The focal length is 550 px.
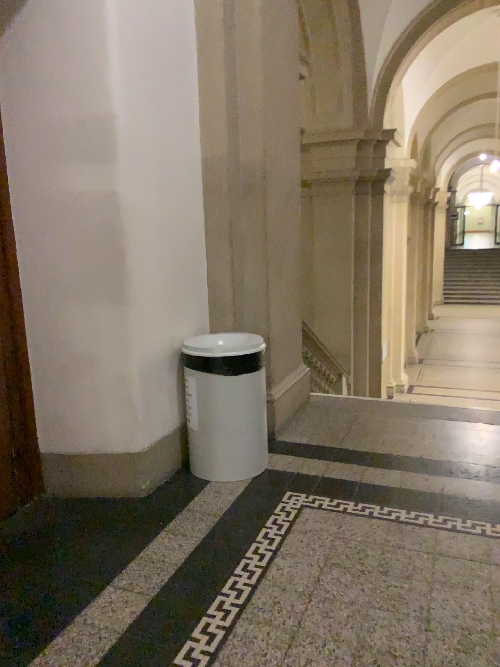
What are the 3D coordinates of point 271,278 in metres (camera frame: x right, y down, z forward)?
(0.14, -0.30, 3.51)

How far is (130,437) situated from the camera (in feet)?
9.06

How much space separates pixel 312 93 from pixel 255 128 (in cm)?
111

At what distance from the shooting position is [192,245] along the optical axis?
3.18 m

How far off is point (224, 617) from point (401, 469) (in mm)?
1445

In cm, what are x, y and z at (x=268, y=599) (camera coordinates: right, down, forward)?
(7, 97, 197)

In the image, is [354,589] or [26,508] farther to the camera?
[26,508]

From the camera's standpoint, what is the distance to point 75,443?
2783mm

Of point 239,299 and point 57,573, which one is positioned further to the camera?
point 239,299

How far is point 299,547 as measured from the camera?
228 cm

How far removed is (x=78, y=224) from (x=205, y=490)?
1.46 meters

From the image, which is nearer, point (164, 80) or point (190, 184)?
point (164, 80)

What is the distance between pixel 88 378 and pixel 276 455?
119cm

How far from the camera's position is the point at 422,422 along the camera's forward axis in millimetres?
3682

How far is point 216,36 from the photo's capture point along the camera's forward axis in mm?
3033

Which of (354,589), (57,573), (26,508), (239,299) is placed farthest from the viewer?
(239,299)

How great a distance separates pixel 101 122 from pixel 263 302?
1.46 metres

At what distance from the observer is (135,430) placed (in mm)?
2752

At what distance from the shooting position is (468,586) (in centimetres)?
200

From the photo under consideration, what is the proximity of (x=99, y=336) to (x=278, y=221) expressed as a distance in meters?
1.48

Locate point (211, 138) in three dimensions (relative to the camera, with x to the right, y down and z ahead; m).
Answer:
(-0.22, -1.07, 3.12)

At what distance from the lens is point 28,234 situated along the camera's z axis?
2602 mm

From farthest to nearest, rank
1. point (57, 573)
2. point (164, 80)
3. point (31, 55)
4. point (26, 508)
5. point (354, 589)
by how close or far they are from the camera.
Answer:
point (164, 80) > point (26, 508) > point (31, 55) > point (57, 573) > point (354, 589)
